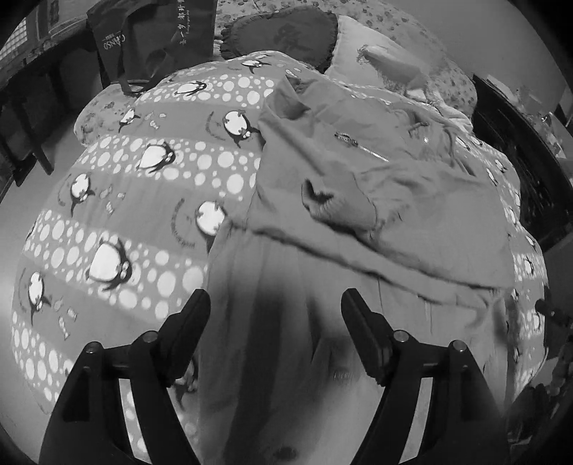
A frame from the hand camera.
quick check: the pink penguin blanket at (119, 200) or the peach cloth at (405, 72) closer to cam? the pink penguin blanket
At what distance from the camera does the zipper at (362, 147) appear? about 0.246 metres
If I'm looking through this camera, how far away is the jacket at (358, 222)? about 0.171 metres
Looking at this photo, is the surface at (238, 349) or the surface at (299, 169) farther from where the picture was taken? the surface at (299, 169)
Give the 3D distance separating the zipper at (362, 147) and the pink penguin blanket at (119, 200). about 0.291 metres
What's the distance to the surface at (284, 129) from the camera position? about 0.226 metres
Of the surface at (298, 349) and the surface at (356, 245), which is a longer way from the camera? the surface at (356, 245)
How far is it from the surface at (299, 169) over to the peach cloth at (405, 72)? about 0.618 metres
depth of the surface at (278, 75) about 0.267 metres
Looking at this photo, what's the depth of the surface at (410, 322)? about 0.165 metres
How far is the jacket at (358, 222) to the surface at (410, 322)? about 0.108 metres
